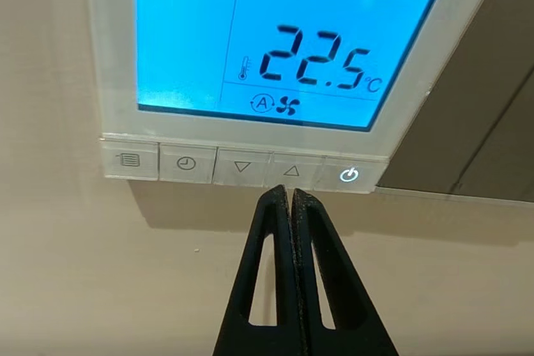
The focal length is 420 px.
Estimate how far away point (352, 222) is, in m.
0.178
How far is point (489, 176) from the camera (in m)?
0.141
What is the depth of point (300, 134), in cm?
11.9
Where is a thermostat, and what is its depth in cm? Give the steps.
Pixel: (267, 75)
Endpoints: (98, 85), (431, 85)
Apparent size = 431 - 98 = 333 px
Actual size ≈ 8.6 cm
Distance = focal length × actual size / apparent size = 420 × 8.6 / 333 = 10.8 cm
